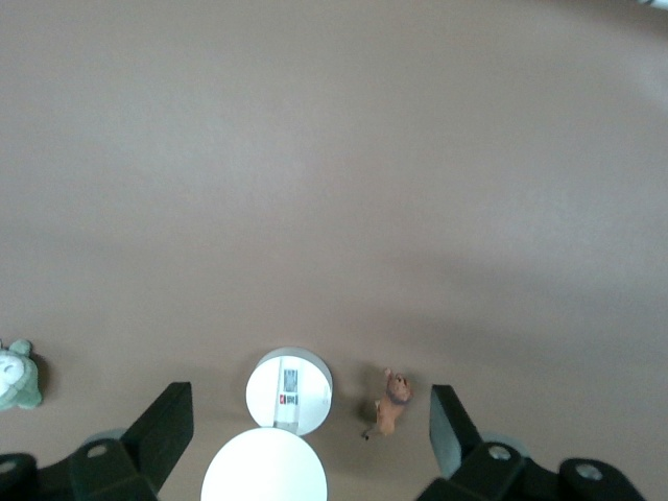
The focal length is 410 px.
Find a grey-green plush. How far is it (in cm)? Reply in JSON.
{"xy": [16, 376], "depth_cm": 54.2}
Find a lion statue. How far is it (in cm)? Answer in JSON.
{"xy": [392, 402], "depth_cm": 51.9}
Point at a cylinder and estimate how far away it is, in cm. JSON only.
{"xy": [288, 388], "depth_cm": 56.2}
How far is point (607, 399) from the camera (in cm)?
58.1
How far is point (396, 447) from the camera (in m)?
0.596
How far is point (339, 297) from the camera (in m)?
0.570
